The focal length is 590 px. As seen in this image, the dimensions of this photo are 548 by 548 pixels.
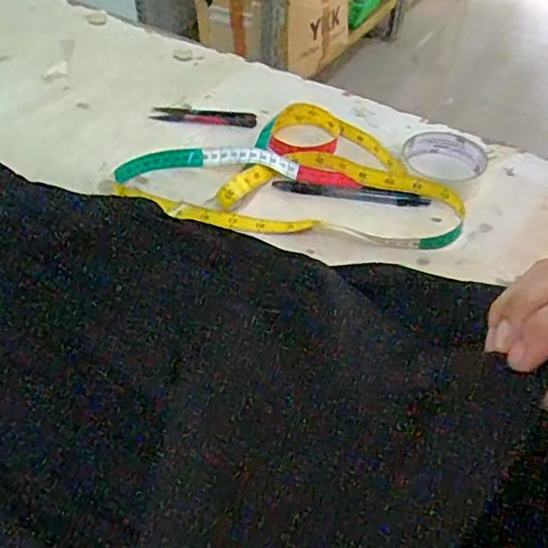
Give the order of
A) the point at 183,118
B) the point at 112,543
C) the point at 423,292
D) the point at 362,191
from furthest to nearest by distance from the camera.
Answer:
the point at 183,118
the point at 362,191
the point at 423,292
the point at 112,543

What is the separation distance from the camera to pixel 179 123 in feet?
2.08

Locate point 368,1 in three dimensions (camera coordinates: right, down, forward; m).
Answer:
(0.335, -0.970, 2.100)

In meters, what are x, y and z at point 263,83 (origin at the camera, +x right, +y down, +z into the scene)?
(-0.012, -0.221, 0.685)

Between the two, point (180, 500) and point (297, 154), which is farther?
point (297, 154)

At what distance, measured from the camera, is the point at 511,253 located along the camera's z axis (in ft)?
1.65

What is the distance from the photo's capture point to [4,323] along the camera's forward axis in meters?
0.39

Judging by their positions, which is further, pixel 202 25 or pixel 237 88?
pixel 202 25

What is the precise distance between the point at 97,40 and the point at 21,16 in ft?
0.43

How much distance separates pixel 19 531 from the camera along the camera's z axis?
1.104ft

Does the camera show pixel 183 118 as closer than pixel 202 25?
Yes

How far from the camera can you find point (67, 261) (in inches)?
15.67

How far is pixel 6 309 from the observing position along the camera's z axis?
0.39m

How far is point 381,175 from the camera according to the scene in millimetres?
544

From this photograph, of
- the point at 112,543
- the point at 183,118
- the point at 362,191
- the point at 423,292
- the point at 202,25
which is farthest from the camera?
the point at 202,25

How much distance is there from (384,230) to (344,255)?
62 mm

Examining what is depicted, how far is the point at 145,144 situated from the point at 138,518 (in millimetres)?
383

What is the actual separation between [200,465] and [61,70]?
0.54m

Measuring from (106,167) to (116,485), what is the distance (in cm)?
32.6

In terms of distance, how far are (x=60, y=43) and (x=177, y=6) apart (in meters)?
1.21

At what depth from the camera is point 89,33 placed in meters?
0.78

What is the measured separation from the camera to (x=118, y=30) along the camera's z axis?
0.78 m

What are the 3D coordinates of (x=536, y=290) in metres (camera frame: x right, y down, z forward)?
(0.104, 0.006, 0.233)
